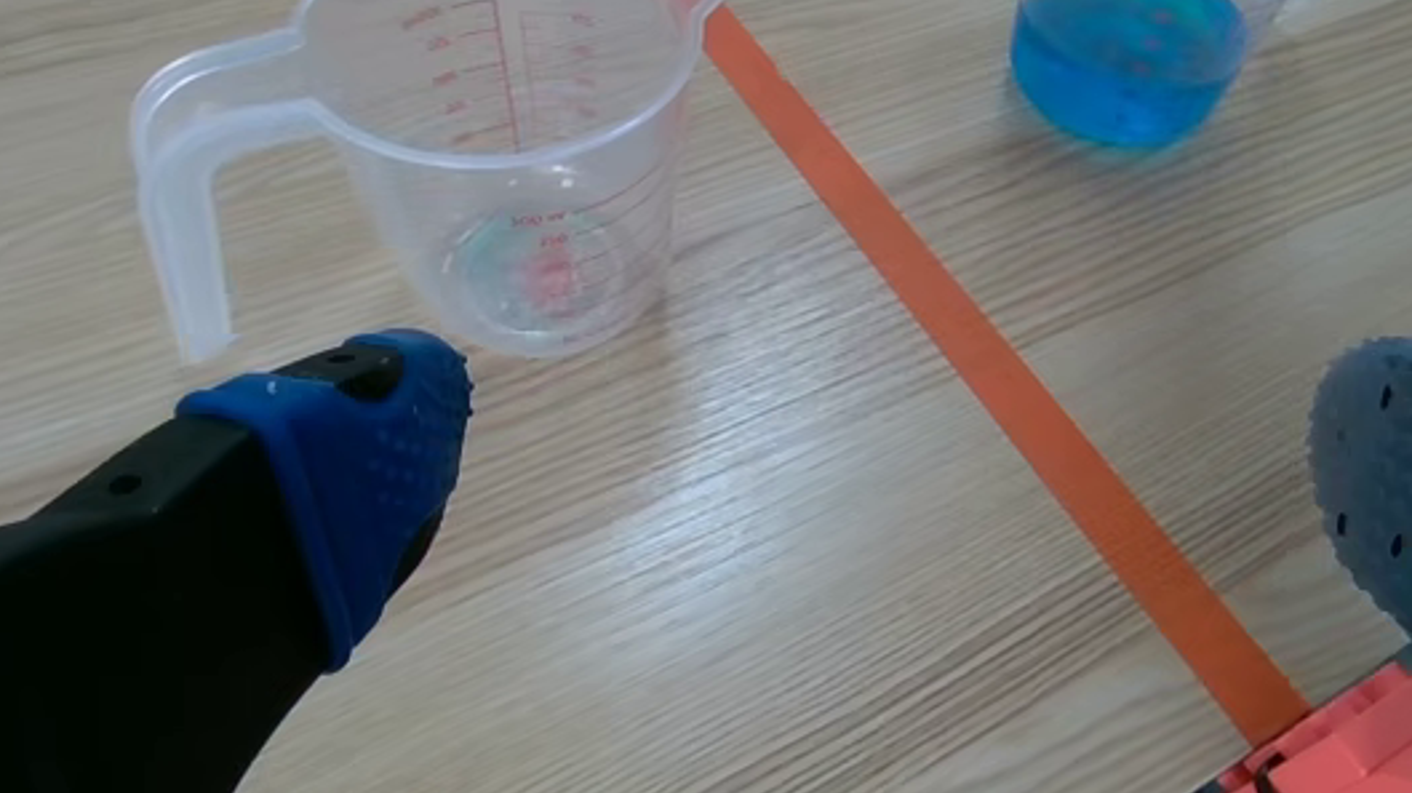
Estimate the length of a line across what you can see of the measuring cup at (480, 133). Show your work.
Actual size ≈ 12.1 cm
Opposite edges: (131, 139), (681, 131)
Size in pixels = √((681 - 131)² + (139 - 131)²) = 550 px
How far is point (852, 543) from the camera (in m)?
0.268
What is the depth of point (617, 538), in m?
0.263
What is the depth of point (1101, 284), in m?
0.329
